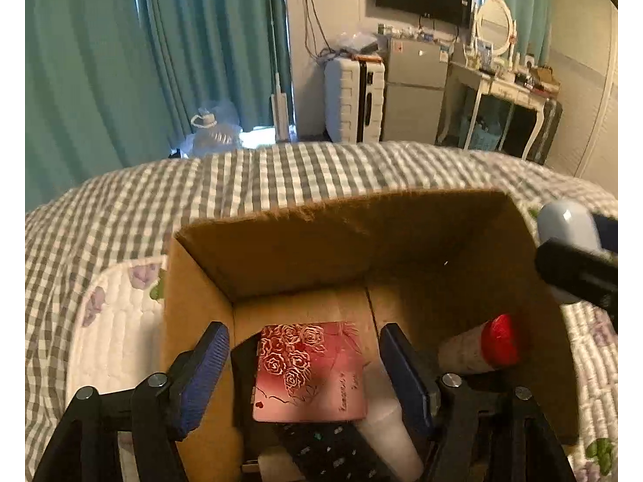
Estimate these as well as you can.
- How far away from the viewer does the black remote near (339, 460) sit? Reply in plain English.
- Looks like 115 mm.
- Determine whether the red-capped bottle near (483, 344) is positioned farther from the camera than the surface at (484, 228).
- No
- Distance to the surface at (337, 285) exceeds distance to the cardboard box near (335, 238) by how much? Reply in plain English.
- It's 58 mm farther away.
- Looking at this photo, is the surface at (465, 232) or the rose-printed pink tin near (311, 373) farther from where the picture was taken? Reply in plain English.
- The surface at (465, 232) is farther.
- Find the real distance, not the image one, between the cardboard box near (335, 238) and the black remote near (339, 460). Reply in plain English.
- roughly 136 mm
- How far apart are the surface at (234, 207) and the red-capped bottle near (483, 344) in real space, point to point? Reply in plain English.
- The distance is about 264 mm.
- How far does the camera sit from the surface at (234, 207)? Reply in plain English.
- I'd say 281 mm.
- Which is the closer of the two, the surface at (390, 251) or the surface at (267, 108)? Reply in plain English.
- The surface at (390, 251).
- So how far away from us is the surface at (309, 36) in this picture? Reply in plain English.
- Around 1395 mm.
